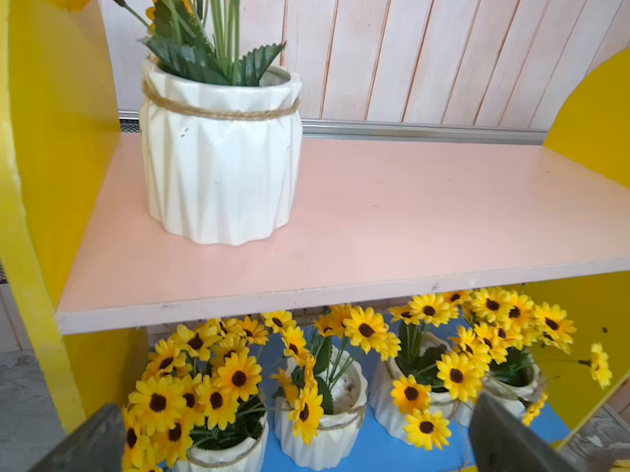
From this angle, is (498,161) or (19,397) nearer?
(498,161)

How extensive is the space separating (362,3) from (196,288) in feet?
1.436

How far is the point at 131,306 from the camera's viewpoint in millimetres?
149

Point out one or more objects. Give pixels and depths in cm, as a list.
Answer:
- blue board (374,471): 37.6 cm

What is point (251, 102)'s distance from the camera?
15.6cm

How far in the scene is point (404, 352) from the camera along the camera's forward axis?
40.5 cm

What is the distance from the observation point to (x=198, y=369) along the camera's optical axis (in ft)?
0.980

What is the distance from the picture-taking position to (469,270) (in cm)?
21.2

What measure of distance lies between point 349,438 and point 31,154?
338mm

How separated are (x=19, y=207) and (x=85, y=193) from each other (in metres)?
0.074

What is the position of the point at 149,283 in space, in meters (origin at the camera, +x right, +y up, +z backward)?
(-0.077, -0.020, -0.160)

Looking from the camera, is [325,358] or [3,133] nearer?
[3,133]

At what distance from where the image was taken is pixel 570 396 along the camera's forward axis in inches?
17.54

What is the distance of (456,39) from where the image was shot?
0.514 meters

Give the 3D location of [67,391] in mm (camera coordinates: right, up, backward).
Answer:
(-118, -69, -165)

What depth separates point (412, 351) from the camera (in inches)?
15.62

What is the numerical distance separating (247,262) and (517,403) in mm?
348

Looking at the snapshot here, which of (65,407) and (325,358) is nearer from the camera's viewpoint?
(65,407)
